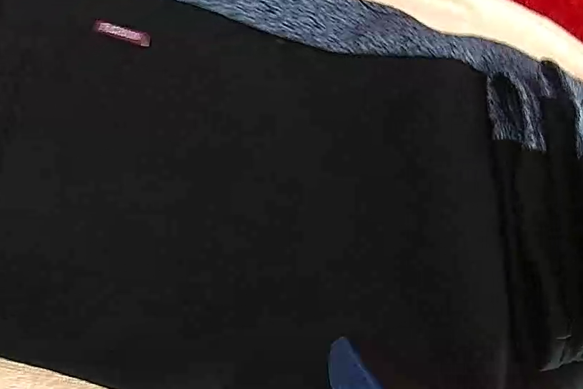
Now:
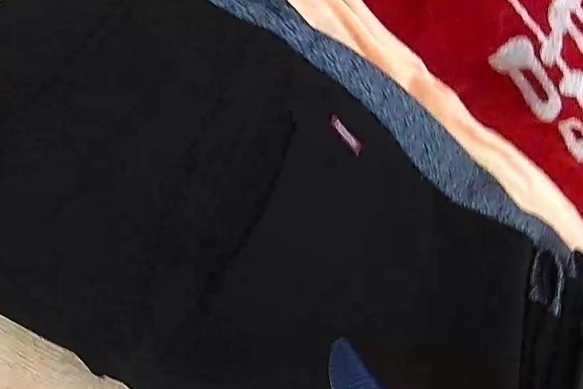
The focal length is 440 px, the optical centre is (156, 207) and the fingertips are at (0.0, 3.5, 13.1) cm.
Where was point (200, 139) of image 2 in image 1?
out of view
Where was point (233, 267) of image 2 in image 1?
out of view
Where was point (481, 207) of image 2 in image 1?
[377, 46]
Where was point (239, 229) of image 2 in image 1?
out of view
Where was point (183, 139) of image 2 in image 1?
out of view
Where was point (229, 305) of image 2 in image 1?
[11, 238]
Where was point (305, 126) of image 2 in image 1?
[60, 45]
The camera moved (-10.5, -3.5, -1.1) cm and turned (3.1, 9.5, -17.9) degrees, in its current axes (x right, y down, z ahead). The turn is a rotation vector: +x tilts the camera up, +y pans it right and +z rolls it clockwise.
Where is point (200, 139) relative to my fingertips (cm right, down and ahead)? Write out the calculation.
Same point in image 1: out of view, so can't triangulate
Depth ≈ 15.4 cm
Right of the camera = (x - centre x) · depth / focal length = (200 - 156) · 15.4 / 440 = 1.5 cm
Down from the camera = (y - centre y) · depth / focal length = (139 - 207) · 15.4 / 440 = -2.4 cm
From the fingertips = (right, down, depth) - fingertips = (1.5, -2.4, 15.4) - (0.0, 3.5, 13.1) = (1.5, -5.9, 2.3) cm
Is that point where the fingertips would close? no
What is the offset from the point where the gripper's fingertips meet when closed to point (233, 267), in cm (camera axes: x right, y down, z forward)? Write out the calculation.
Same point in image 1: out of view, so can't triangulate
Depth ≈ 15.0 cm
Right of the camera = (x - centre x) · depth / focal length = (233 - 156) · 15.0 / 440 = 2.6 cm
Down from the camera = (y - centre y) · depth / focal length = (267 - 207) · 15.0 / 440 = 2.0 cm
From the fingertips = (right, down, depth) - fingertips = (2.6, 2.0, 15.0) - (0.0, 3.5, 13.1) = (2.6, -1.5, 1.9) cm
Is that point where the fingertips would close? no
